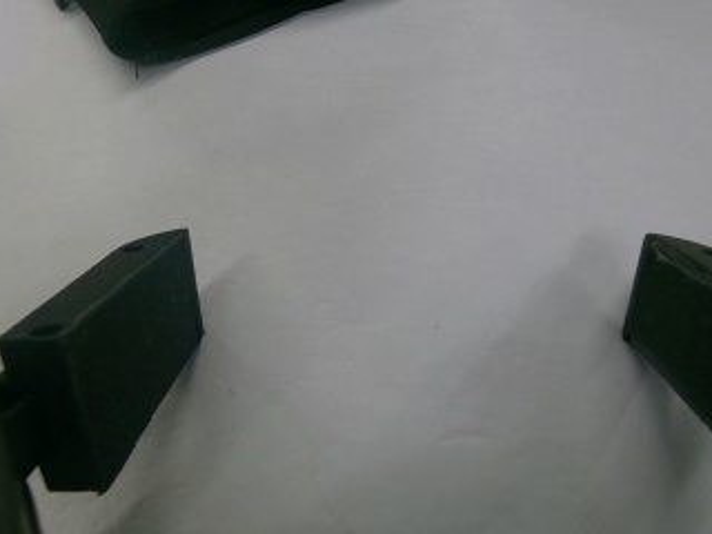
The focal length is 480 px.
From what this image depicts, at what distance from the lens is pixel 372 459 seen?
3.49 inches

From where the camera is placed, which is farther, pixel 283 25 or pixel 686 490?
pixel 283 25

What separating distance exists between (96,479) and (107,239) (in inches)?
2.38

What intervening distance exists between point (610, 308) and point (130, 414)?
0.301ft

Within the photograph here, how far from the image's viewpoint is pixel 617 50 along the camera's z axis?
131 mm

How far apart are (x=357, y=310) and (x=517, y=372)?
0.035 meters

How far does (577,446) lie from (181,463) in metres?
0.073

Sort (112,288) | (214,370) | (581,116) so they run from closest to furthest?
(112,288) < (214,370) < (581,116)

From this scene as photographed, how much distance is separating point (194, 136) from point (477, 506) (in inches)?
4.07

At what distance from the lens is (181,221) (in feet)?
0.366

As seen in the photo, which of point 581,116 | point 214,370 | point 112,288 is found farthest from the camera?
point 581,116

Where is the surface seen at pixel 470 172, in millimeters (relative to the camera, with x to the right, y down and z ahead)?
(28, -23, 115)

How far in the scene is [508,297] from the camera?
0.332ft

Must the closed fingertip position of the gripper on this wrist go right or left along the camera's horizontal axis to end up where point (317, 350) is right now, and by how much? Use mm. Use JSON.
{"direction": "left", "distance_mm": 19}

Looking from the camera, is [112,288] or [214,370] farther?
[214,370]

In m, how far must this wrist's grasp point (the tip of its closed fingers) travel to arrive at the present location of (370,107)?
0.041

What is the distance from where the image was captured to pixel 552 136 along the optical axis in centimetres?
11.9

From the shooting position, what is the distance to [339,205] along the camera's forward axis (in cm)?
11.2

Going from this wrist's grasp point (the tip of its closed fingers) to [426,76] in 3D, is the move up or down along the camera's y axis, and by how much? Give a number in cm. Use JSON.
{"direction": "up", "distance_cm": 4.6}

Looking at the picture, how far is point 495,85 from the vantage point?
0.127m

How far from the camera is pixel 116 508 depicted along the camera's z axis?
8.7 cm

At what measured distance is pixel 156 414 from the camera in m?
0.094

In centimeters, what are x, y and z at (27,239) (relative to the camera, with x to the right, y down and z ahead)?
(-7.2, -0.6, 11.1)

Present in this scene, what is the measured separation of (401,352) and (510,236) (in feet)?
0.121

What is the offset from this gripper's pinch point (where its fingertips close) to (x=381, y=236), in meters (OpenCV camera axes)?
(-0.005, -0.002, 0.001)

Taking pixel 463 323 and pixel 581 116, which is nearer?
pixel 463 323

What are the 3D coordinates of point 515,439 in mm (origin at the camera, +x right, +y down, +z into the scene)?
(30, 32, 89)
